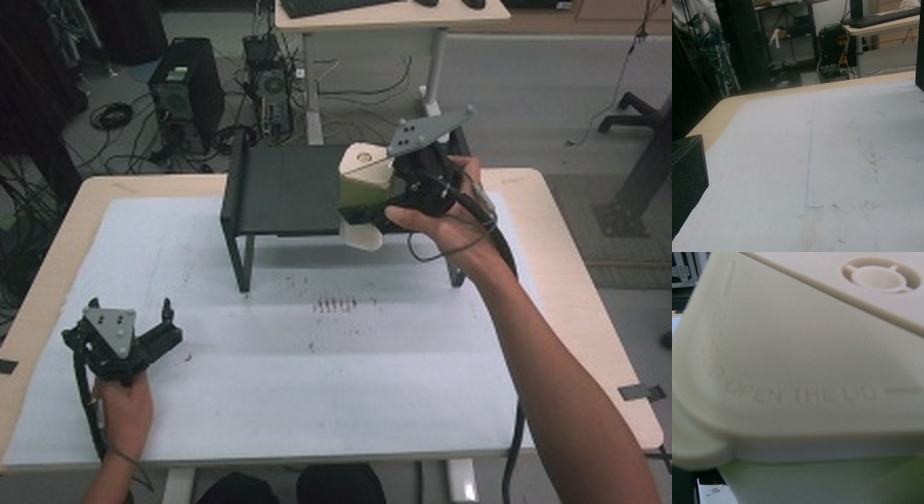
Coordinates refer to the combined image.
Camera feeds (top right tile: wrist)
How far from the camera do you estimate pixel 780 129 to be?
0.982ft

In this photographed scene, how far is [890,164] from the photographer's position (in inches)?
8.14

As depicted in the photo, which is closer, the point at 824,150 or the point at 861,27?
the point at 824,150

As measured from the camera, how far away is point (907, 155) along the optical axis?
212 millimetres

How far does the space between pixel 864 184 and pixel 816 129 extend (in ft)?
0.35

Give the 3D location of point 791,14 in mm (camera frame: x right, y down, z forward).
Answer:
(-65, -1038, 2109)

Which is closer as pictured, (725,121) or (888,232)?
(888,232)

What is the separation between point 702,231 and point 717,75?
145.1 centimetres

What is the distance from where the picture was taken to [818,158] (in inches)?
9.18

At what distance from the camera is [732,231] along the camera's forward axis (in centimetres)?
17.2

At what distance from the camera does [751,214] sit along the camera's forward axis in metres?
0.18

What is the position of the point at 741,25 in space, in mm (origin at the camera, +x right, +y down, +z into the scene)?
(-372, -662, 1493)

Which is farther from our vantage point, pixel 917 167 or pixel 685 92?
pixel 685 92

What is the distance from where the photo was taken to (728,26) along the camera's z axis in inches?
59.01

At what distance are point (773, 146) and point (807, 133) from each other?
45 millimetres

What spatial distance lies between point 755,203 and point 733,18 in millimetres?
1528

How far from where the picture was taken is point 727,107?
414 millimetres
